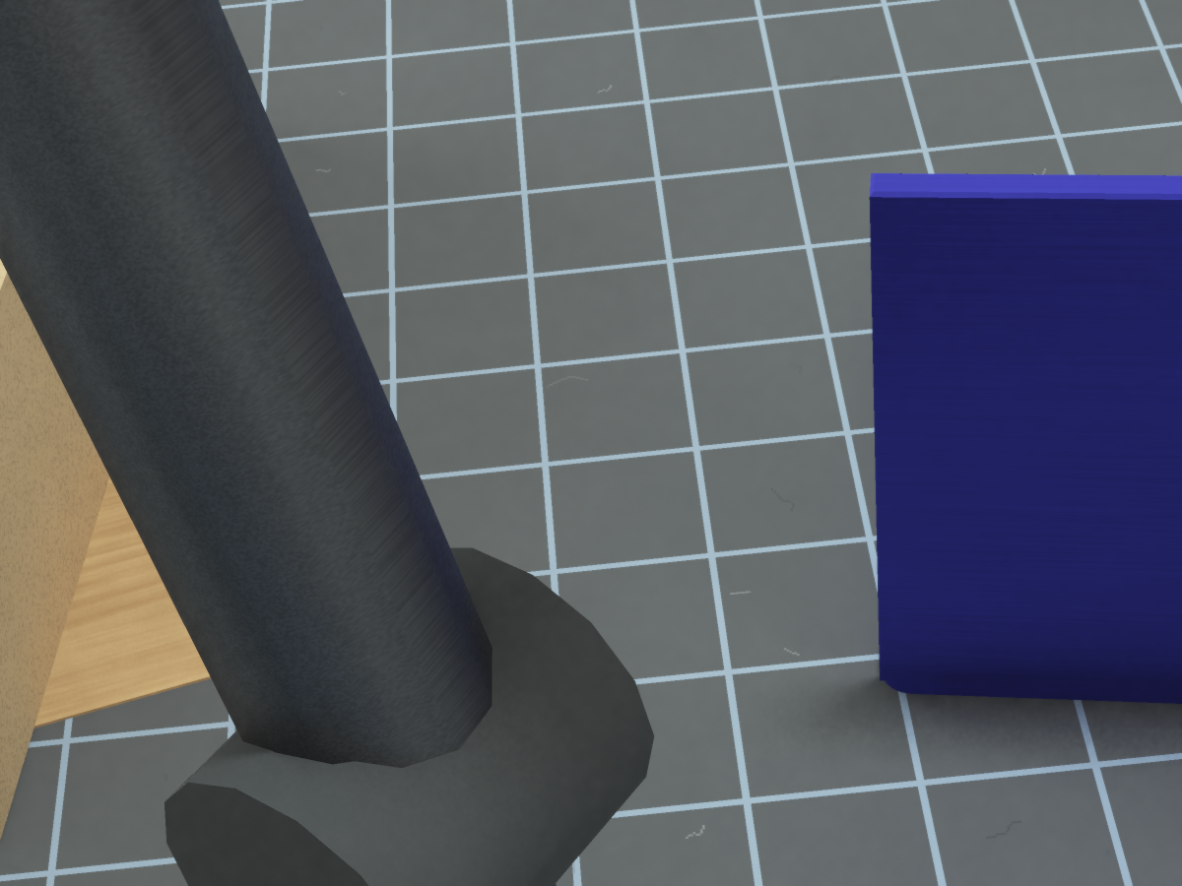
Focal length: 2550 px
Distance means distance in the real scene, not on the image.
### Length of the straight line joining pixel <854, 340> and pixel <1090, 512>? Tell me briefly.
Straight line: 8.8 inches.

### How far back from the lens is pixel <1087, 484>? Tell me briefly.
Pixel <1087, 484> sits about 27.6 inches away.

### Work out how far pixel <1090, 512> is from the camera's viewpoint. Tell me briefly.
Depth: 28.0 inches.

